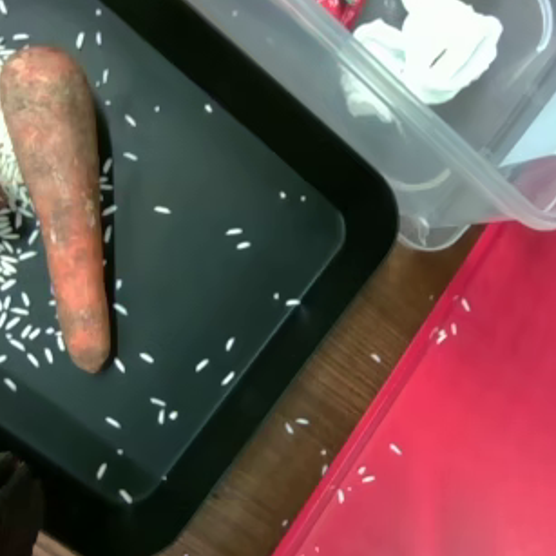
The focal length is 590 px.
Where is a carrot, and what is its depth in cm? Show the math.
Position in the image: (47, 102)
Opposite edges: (32, 48), (110, 338)
Size in pixels = √((110 − 32)² + (338 − 48)²) = 300 px
True size ≈ 11.5 cm
Depth = focal length × true size / size in pixels = 590 × 11.5 / 300 = 22.6 cm
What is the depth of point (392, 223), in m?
0.25
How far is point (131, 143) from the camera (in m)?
0.26
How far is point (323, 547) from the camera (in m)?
0.27
